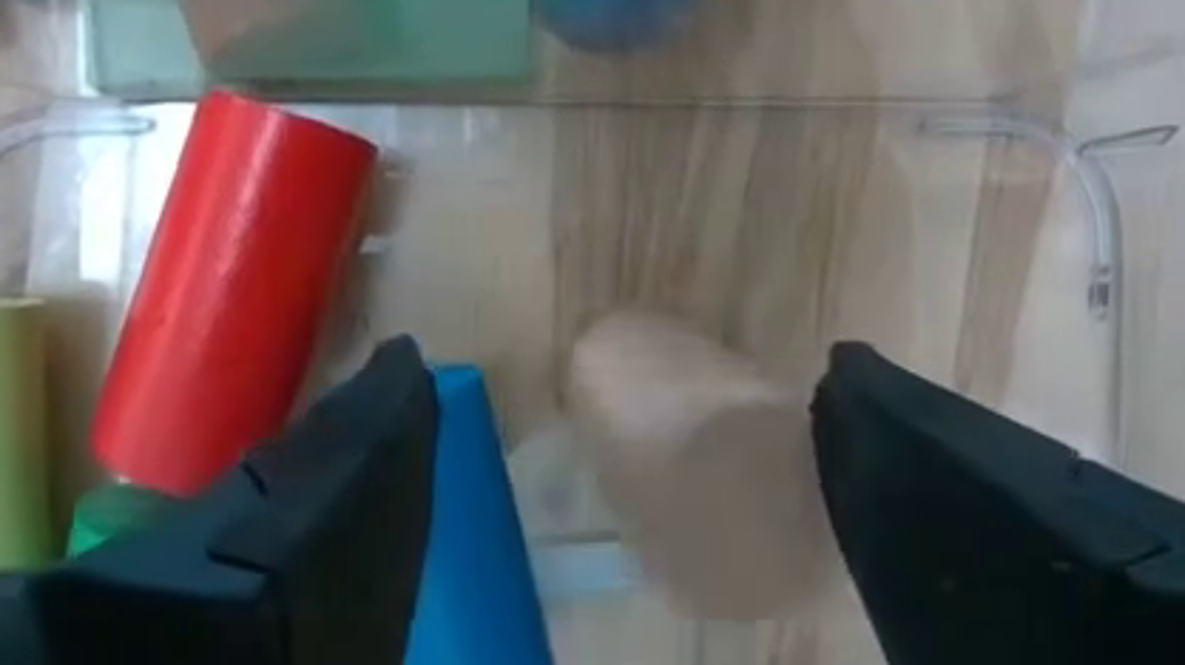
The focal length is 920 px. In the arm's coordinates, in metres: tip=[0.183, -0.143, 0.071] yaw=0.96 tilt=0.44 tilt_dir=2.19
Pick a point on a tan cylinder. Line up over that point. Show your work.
Tan cylinder: at (703, 501)
Where the gripper would land: (539, 353)
Error right in the image ≈ 0.011 m
Error up in the image ≈ -0.014 m
Image right, in the arm's axes = (cos(yaw), sin(yaw)) = (cos(0.96), sin(0.96)) = (0.574, 0.819)
Image up, in the arm's axes = (-sin(yaw), cos(yaw)) = (-0.819, 0.574)
Move = error right · image right + error up · image up = 0.011 · (0.574, 0.819) + (-0.014) · (-0.819, 0.574) = (0.018, 0.001) m
New position = tip + move = (0.183, -0.143) + (0.018, 0.001) = (0.201, -0.142) m
Length of the move = √(0.018² + 0.001²) = 0.018 m
Lined up to begin with (within 0.02 m)? 0.018 < 0.02, so yes
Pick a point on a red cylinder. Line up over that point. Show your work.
Red cylinder: at (274, 174)
Where the gripper would land: (539, 353)
Error right in the image ≈ -0.044 m
Error up in the image ≈ 0.029 m
Image right, in the arm's axes = (cos(yaw), sin(yaw)) = (cos(0.96), sin(0.96)) = (0.574, 0.819)
Image up, in the arm's axes = (-sin(yaw), cos(yaw)) = (-0.819, 0.574)
Move = error right · image right + error up · image up = -0.044 · (0.574, 0.819) + 0.029 · (-0.819, 0.574) = (-0.049, -0.019) m
New position = tip + move = (0.183, -0.143) + (-0.049, -0.019) = (0.134, -0.162) m
Length of the move = √((-0.049)² + (-0.019)²) = 0.053 m
Lined up to begin with (within 0.02 m)? 0.053 ≥ 0.02, so no
